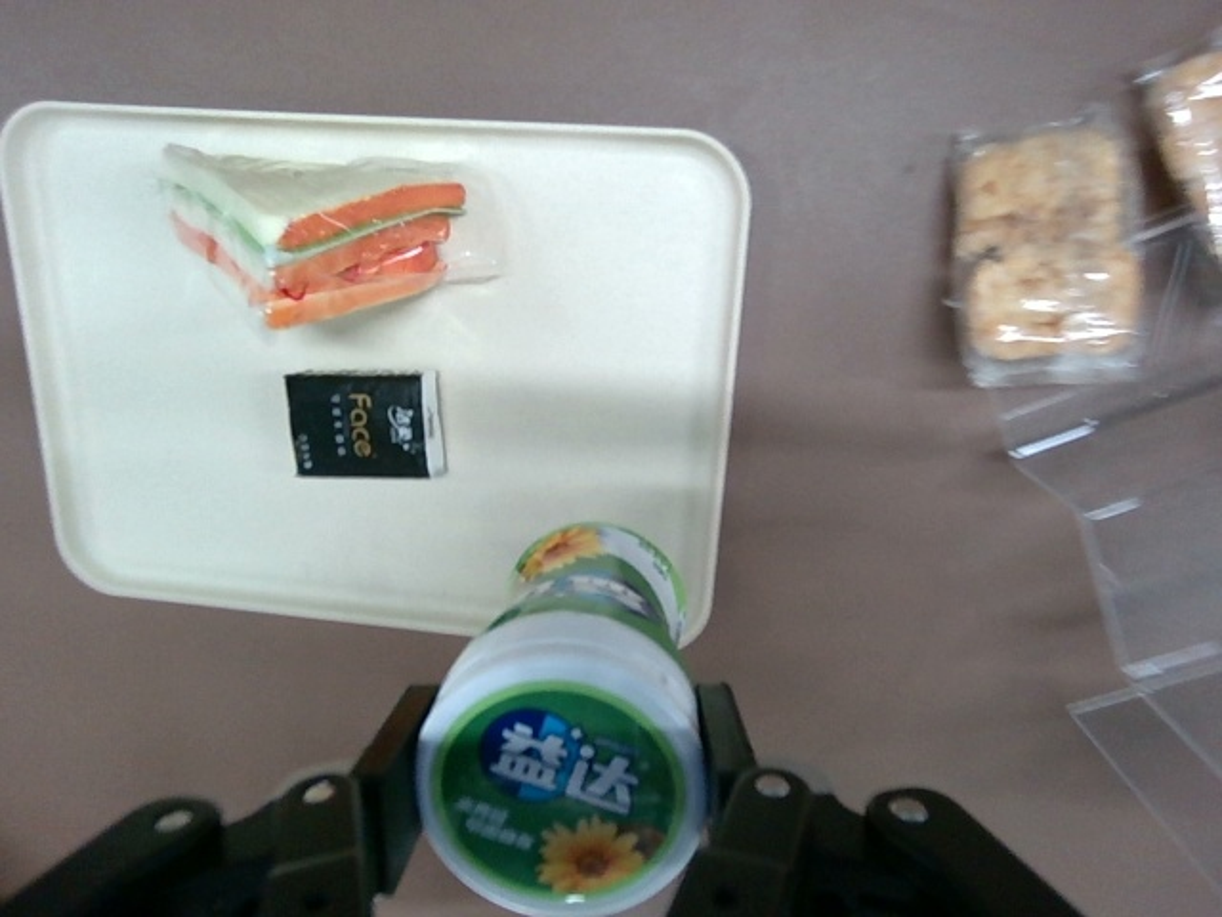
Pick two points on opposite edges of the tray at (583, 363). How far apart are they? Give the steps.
True size ≈ 38.8 cm
Edges: (29, 358), (731, 388)
Size in pixels = √((731 − 29)² + (388 − 358)²) = 703 px
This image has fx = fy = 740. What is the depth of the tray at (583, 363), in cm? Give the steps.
Depth = focal length × true size ÷ size in pixels = 740 × 38.8 ÷ 703 = 40.8 cm
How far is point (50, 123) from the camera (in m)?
0.376
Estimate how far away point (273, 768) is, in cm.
46.3
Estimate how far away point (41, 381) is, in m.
0.411
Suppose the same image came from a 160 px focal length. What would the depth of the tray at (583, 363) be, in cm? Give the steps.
Depth = focal length × true size ÷ size in pixels = 160 × 38.8 ÷ 703 = 8.8 cm
